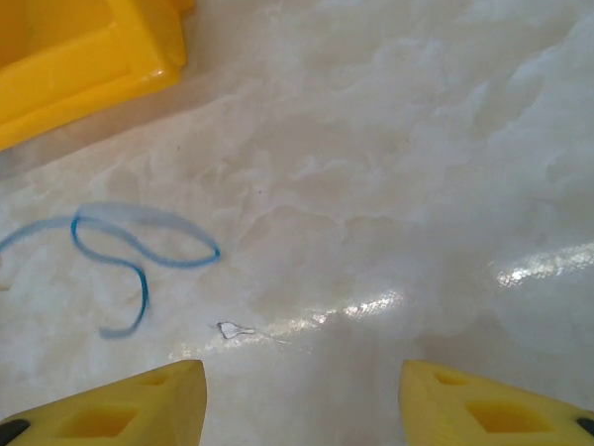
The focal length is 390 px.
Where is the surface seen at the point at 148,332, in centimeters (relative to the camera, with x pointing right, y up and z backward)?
(-6.7, -5.0, -17.5)

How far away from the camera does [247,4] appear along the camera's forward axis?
7.22 inches

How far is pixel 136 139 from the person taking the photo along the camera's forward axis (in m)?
0.194

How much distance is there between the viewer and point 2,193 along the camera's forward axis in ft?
0.728

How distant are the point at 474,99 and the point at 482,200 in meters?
0.038

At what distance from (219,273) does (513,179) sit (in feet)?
0.391

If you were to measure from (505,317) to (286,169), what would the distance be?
0.323 ft

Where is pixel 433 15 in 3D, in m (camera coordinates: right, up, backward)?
(0.053, 0.081, -0.153)

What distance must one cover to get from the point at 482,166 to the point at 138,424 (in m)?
0.131

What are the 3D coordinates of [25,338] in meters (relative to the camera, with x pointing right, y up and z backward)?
(-0.141, -0.060, -0.200)

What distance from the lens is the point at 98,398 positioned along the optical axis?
7.0cm

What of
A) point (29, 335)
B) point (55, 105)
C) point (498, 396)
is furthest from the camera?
point (29, 335)

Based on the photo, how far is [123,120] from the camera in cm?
19.9

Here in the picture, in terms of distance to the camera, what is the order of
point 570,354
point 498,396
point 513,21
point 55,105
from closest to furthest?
point 498,396 → point 570,354 → point 513,21 → point 55,105

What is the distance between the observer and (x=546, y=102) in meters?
0.134

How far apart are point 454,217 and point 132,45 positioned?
0.451 feet

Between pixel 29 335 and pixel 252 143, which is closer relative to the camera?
pixel 252 143

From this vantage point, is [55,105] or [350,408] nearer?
[350,408]

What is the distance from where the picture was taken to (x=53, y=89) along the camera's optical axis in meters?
0.165

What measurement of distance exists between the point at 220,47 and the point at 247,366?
5.70 inches

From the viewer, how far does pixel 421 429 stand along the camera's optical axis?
78 mm

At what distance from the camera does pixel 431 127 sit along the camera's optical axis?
0.146 meters
